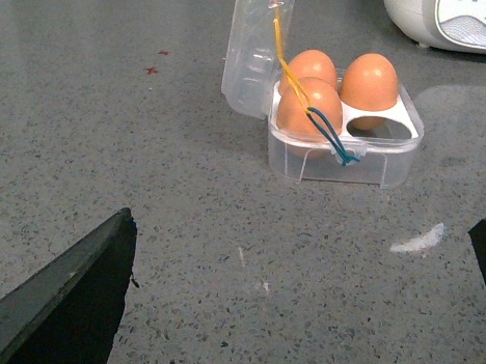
Turning the image 90 degrees counterclockwise, in which half would the box at 386,150 land, bottom or top? top
If someone looks at a mirrored copy of this photo, which side, left or right, should they search for the box at 386,150? left
